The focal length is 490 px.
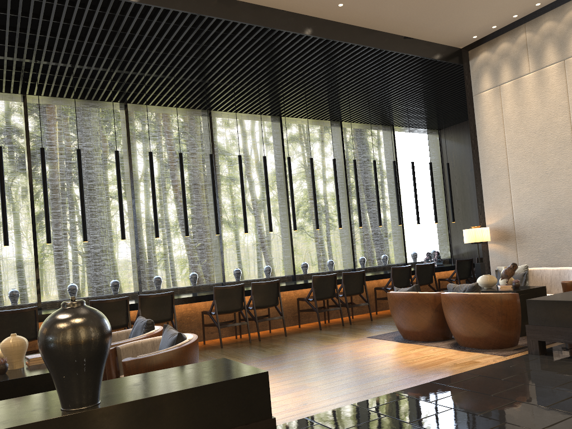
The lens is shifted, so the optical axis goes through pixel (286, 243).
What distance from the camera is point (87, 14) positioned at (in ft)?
19.0

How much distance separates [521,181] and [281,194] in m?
4.44

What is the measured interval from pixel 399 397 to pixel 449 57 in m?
5.92

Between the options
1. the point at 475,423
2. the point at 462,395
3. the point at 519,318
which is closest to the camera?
the point at 475,423

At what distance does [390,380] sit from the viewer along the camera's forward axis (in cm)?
421

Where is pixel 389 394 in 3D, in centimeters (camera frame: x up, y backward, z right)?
(-115, -377, 79)

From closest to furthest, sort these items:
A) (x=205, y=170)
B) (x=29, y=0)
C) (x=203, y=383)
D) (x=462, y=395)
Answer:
(x=203, y=383)
(x=462, y=395)
(x=29, y=0)
(x=205, y=170)

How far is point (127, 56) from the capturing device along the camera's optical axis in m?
6.99

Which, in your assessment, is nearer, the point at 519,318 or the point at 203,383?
the point at 203,383

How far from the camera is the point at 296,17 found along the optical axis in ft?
20.4

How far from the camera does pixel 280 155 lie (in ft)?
32.1

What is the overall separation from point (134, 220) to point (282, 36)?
150 inches

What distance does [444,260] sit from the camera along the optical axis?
39.2 feet

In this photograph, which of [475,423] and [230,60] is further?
[230,60]

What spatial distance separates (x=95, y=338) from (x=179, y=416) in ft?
1.80

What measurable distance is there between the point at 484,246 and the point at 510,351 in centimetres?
309

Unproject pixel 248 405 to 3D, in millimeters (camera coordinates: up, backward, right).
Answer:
(-824, -2522, -189)

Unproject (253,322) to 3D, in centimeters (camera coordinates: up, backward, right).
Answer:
(-124, -782, -52)

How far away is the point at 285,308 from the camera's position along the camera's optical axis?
8133mm

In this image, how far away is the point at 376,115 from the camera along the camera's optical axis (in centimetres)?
1038

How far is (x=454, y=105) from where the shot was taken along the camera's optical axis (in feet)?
33.3

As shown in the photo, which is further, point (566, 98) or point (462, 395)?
point (566, 98)

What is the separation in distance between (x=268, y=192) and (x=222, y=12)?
309 cm
